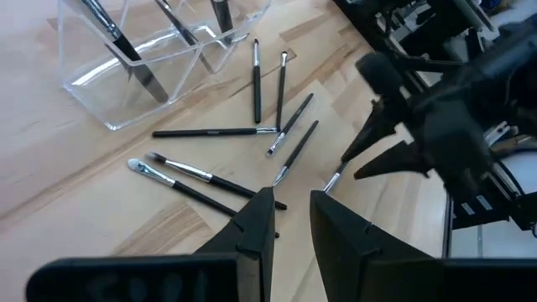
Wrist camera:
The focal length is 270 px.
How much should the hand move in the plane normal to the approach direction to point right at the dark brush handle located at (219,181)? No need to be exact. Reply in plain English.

Shift 55 mm to the left and 49 mm down.

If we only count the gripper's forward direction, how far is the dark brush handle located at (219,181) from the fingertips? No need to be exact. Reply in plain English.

Looks like 118 mm.

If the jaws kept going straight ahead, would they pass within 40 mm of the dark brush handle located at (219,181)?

No

